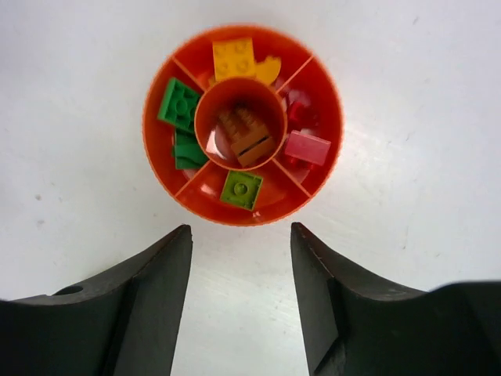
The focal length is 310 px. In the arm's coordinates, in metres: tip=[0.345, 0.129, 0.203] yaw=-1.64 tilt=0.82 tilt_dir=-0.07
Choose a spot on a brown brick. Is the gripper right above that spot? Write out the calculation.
Brown brick: at (247, 135)
Going straight down, the gripper lands at: (247, 205)
Gap right in the picture ≈ 0.002 m
Gap up in the picture ≈ 0.057 m
Picture right, in the arm's axes = (cos(yaw), sin(yaw)) = (cos(-1.64), sin(-1.64)) = (-0.069, -0.998)
Picture up, in the arm's axes = (-sin(yaw), cos(yaw)) = (0.998, -0.069)
Move = gap right · picture right + gap up · picture up = 0.002 · (-0.069, -0.998) + 0.057 · (0.998, -0.069) = (0.057, -0.006) m
Target = tip + move = (0.345, 0.129) + (0.057, -0.006) = (0.402, 0.123) m
Distance to move = √(0.057² + (-0.006)²) = 0.057 m
Lined up (within 0.02 m)? 0.057 ≥ 0.02, so no
